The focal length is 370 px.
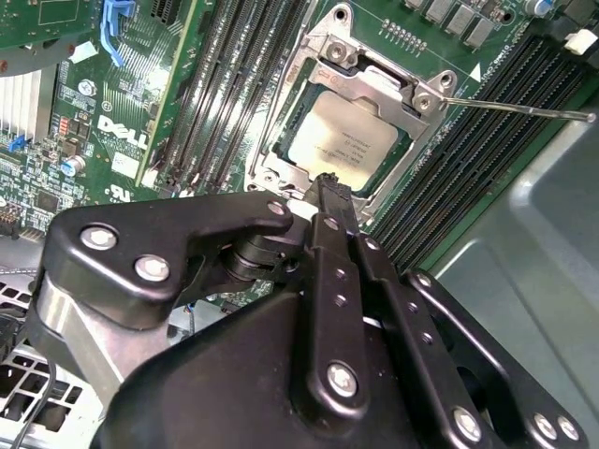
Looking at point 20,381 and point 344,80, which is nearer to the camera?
point 344,80

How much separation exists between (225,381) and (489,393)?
0.245 ft

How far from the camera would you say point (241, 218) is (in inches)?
4.03

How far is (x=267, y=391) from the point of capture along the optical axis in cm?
6.3

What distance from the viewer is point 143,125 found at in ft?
0.614

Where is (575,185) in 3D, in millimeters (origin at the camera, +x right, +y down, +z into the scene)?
(126, -16, 166)

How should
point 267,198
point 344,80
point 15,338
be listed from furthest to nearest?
1. point 15,338
2. point 344,80
3. point 267,198

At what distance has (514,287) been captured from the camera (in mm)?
169

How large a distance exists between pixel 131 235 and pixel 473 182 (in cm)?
17.4

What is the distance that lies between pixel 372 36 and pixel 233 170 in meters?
0.093

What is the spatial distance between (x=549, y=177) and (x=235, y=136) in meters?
0.157

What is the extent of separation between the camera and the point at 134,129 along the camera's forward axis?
0.188 metres

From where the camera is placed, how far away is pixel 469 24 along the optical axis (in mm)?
153

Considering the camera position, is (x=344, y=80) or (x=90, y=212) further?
(x=344, y=80)

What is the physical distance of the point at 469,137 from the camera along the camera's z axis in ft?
0.593

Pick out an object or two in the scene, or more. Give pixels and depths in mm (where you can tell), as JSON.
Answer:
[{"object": "thin locking lever", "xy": [519, 109]}, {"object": "silver cpu cover", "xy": [379, 79], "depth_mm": 161}]

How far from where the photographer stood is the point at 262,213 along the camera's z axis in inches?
4.35

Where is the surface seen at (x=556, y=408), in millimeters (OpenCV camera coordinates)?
(64, 47, 92)
